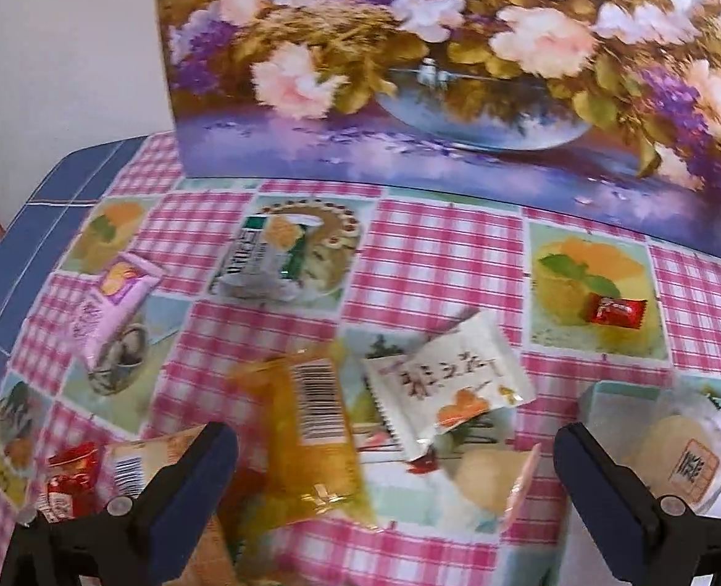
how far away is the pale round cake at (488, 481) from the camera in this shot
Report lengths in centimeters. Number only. 16.5
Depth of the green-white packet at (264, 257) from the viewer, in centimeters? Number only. 26.9
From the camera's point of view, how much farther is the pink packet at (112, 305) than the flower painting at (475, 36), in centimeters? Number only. 3.8
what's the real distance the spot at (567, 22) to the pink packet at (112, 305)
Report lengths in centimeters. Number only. 41.1
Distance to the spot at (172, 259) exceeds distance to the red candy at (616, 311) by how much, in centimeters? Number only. 10.4
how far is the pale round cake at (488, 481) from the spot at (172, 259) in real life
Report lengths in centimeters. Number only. 31.2
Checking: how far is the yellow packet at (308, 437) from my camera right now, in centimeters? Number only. 17.6
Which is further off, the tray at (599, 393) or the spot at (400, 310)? spot at (400, 310)
